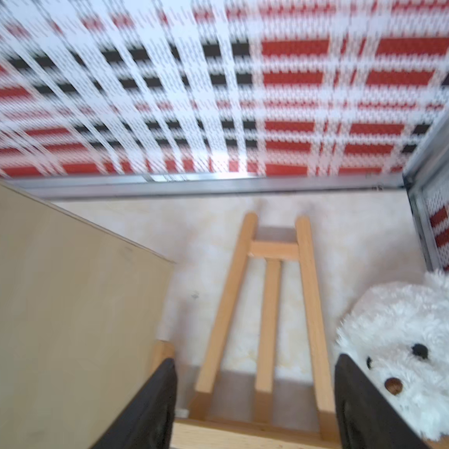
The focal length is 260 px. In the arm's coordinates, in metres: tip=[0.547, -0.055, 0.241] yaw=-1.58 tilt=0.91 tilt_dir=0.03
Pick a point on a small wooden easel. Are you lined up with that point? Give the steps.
Small wooden easel: at (272, 280)
Going straight down, the gripper lands at: (261, 366)
Error right in the image ≈ 0.016 m
Error up in the image ≈ 0.091 m
Image right, in the arm's axes = (cos(yaw), sin(yaw)) = (cos(-1.58), sin(-1.58)) = (-0.009, -1.000)
Image up, in the arm's axes = (-sin(yaw), cos(yaw)) = (1.000, -0.009)
Move = error right × image right + error up × image up = 0.016 × (-0.009, -1.000) + 0.091 × (1.000, -0.009) = (0.091, -0.017) m
New position = tip + move = (0.547, -0.055) + (0.091, -0.017) = (0.638, -0.072) m
Length of the move = √(0.091² + (-0.017)²) = 0.093 m
Lined up (within 0.02 m)? 0.093 ≥ 0.02, so no
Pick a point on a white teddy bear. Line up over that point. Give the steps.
White teddy bear: at (419, 345)
Going straight down, the gripper lands at: (261, 366)
Error right in the image ≈ 0.137 m
Error up in the image ≈ 0.016 m
Image right, in the arm's axes = (cos(yaw), sin(yaw)) = (cos(-1.58), sin(-1.58)) = (-0.009, -1.000)
Image up, in the arm's axes = (-sin(yaw), cos(yaw)) = (1.000, -0.009)
Move = error right × image right + error up × image up = 0.137 × (-0.009, -1.000) + 0.016 × (1.000, -0.009) = (0.015, -0.137) m
New position = tip + move = (0.547, -0.055) + (0.015, -0.137) = (0.562, -0.192) m
Length of the move = √(0.015² + (-0.137)²) = 0.138 m
Already lined up (within 0.02 m)? 0.138 ≥ 0.02, so no
